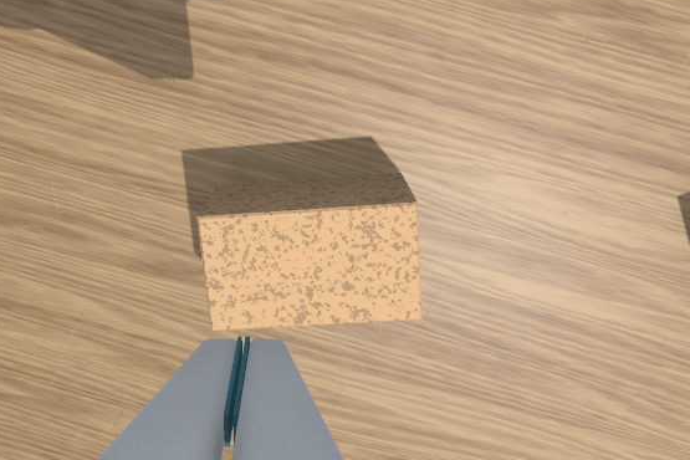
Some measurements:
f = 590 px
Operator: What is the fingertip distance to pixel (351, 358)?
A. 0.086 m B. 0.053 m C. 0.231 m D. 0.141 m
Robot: D
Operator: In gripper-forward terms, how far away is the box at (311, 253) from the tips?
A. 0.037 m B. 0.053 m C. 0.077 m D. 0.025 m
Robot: C
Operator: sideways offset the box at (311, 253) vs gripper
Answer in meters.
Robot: right: 0.015 m
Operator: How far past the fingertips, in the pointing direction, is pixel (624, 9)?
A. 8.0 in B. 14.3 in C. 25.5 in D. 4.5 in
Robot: D
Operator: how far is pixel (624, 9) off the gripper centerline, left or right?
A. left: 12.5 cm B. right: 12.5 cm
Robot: B
